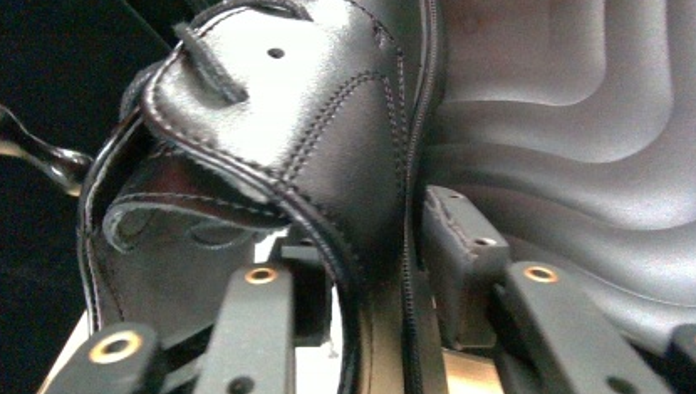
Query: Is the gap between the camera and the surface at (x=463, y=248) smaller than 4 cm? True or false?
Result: false
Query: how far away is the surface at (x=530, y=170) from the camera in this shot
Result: 15.6 cm
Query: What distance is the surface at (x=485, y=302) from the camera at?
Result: 7.5 cm
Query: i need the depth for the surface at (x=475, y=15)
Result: 16.2 cm
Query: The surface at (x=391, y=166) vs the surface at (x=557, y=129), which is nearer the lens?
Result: the surface at (x=391, y=166)
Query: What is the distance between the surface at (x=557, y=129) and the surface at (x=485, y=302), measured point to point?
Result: 11.0 cm
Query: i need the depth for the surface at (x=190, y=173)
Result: 7.1 cm
